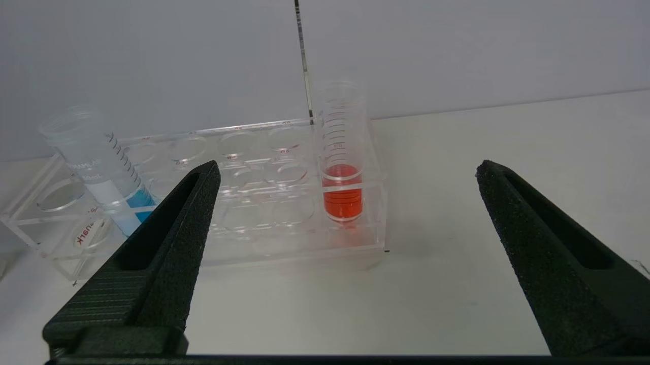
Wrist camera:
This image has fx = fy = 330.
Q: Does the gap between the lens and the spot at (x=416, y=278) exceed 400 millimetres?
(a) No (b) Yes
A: (a)
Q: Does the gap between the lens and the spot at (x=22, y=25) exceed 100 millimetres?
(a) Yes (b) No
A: (a)
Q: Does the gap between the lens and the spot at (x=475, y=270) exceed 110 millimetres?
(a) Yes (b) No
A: (a)
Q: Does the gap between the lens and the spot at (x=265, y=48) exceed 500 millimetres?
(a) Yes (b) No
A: (b)
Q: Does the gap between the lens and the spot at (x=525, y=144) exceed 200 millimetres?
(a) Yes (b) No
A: (a)
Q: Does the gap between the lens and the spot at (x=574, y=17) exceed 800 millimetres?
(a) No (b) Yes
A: (a)
